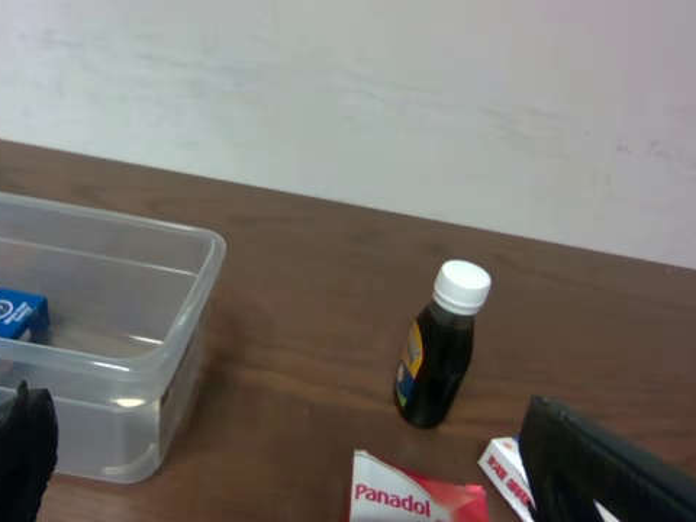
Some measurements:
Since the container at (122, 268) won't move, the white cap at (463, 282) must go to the left in the image to meet it.
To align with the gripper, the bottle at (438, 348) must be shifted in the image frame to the left.
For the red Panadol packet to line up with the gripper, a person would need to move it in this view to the left.
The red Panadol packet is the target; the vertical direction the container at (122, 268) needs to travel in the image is down.
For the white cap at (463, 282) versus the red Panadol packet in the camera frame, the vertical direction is up.
